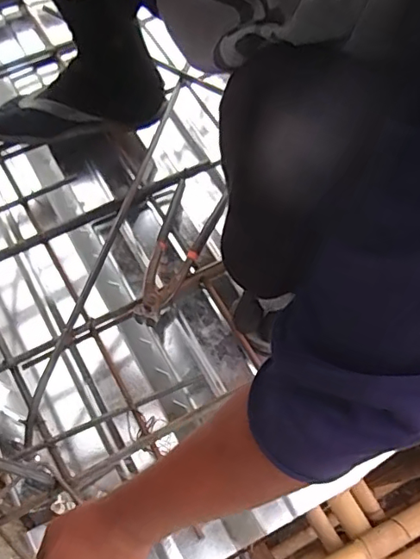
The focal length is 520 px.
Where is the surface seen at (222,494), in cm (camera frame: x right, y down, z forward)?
(0.9, 14.2, 32.7)

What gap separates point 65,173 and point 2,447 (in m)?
0.393

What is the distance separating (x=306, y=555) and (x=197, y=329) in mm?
1137

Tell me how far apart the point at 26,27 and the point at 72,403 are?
2.031 ft

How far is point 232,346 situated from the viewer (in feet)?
2.031

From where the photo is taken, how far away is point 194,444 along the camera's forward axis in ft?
1.160

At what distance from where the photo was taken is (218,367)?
1.980 ft

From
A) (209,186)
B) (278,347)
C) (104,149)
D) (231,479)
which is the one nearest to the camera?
(278,347)

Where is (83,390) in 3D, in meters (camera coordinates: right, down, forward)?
(-0.162, 0.144, 0.651)

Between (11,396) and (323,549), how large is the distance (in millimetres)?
1186

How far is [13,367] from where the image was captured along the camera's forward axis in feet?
1.934

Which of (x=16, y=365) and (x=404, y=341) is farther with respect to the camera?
(x=16, y=365)

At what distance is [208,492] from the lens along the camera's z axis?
0.331 metres

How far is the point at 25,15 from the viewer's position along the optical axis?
900mm

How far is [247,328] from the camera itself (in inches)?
24.47

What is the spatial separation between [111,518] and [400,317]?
0.901 feet

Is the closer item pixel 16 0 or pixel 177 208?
pixel 177 208

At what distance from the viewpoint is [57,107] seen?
74.1 centimetres

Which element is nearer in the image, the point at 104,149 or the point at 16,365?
the point at 16,365

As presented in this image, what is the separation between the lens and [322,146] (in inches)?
11.35

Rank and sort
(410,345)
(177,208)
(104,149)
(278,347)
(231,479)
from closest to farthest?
(410,345) → (278,347) → (231,479) → (177,208) → (104,149)

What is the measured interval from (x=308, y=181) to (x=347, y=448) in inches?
5.72

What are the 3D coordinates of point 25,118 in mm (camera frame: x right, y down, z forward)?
(-247, -211, 727)
